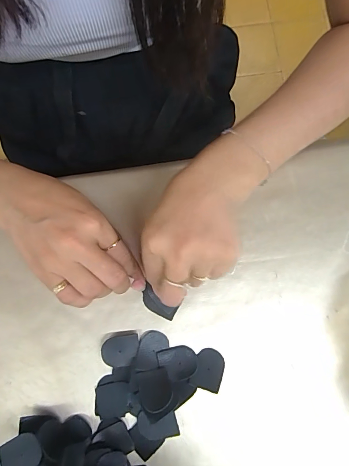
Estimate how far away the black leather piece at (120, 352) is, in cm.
28.6
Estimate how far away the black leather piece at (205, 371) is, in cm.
28.3
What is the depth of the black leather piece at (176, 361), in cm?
28.5
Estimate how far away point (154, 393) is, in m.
0.266
